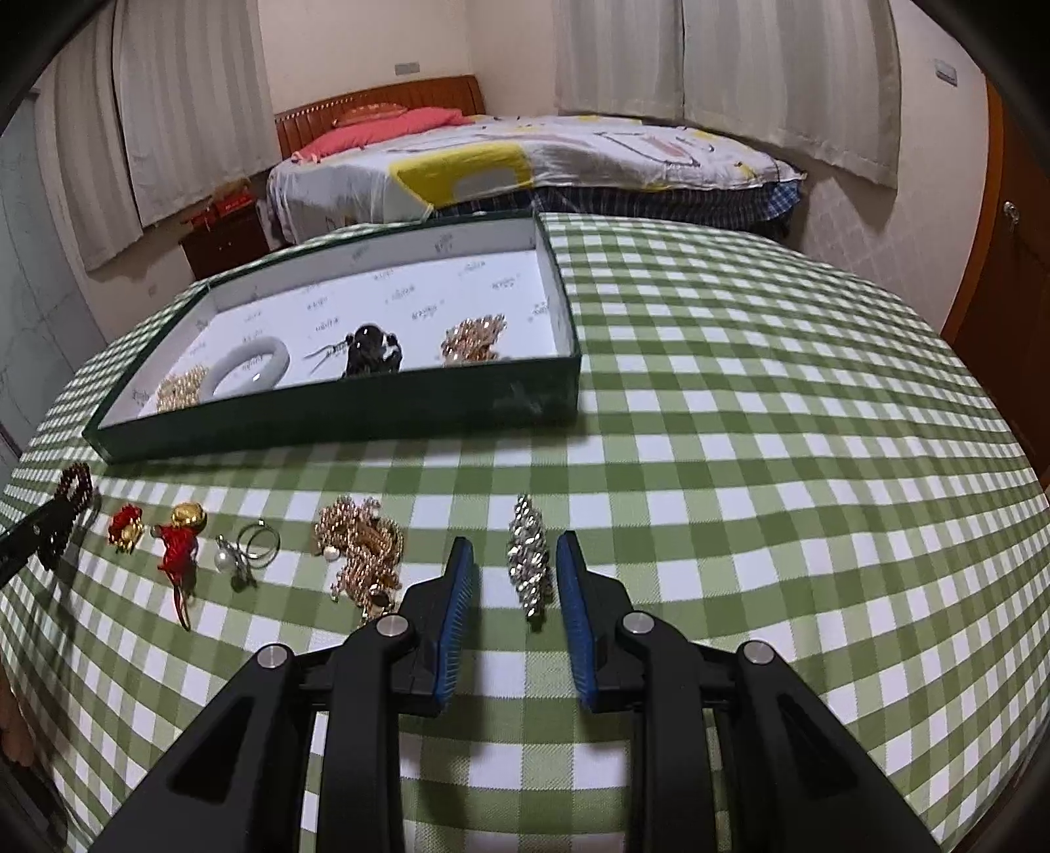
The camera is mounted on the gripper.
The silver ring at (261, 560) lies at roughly 13.4 cm from the camera.
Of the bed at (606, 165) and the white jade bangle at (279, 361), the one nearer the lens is the white jade bangle.
